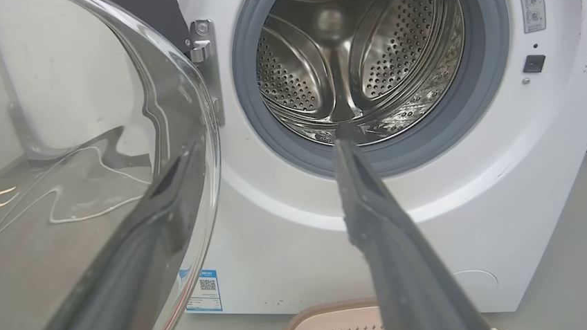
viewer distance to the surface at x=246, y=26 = 40.5 cm.
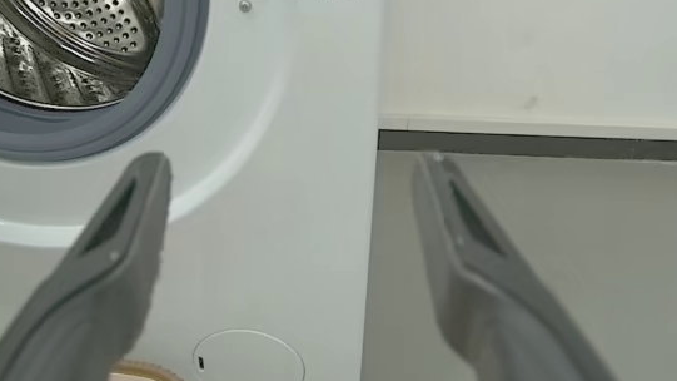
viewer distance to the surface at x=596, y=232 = 100.4 cm.
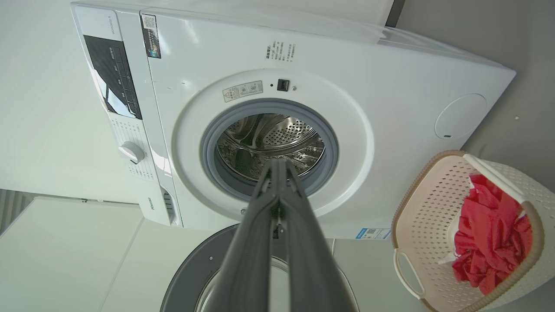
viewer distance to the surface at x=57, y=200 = 144.2 cm.
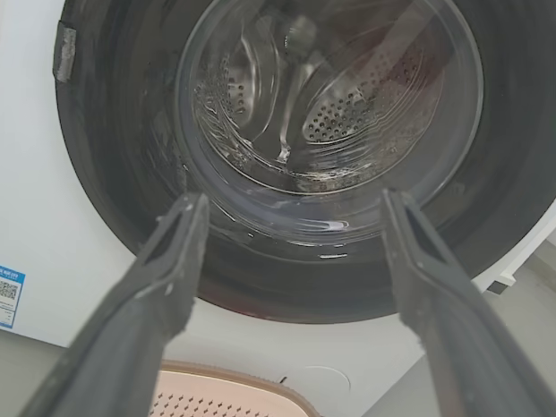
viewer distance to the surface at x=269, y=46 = 45.4 cm.
